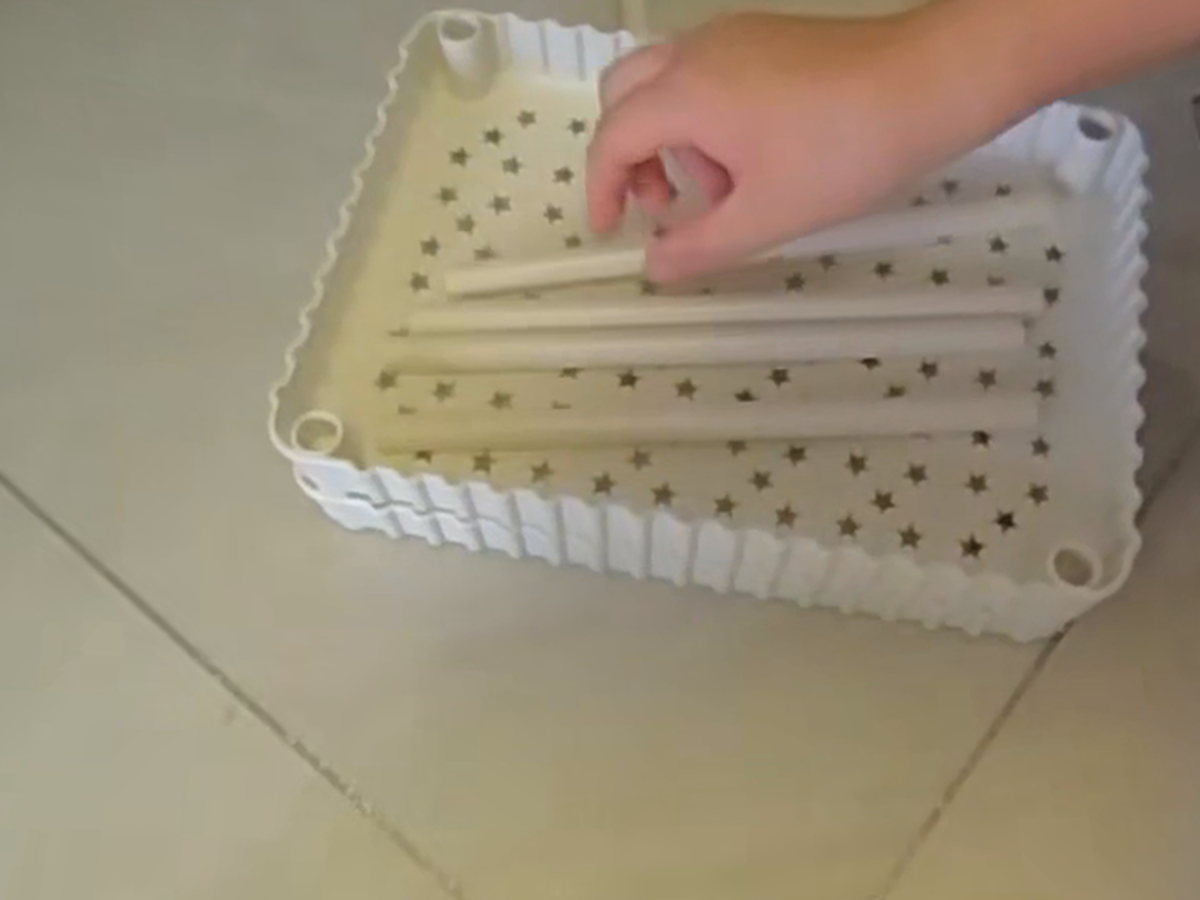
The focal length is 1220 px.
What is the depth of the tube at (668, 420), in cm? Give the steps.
Endpoints: (376, 436), (1038, 411)
True size ≈ 23.5 cm
Apparent size = √((1038 − 376)² + (436 − 411)²) = 662 px
Distance = focal length × true size ÷ apparent size = 1220 × 23.5 ÷ 662 = 43.3 cm
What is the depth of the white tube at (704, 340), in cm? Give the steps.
Endpoints: (383, 361), (1025, 336)
True size ≈ 23.4 cm
Apparent size = √((1025 − 383)² + (361 − 336)²) = 642 px
Distance = focal length × true size ÷ apparent size = 1220 × 23.4 ÷ 642 = 44.5 cm
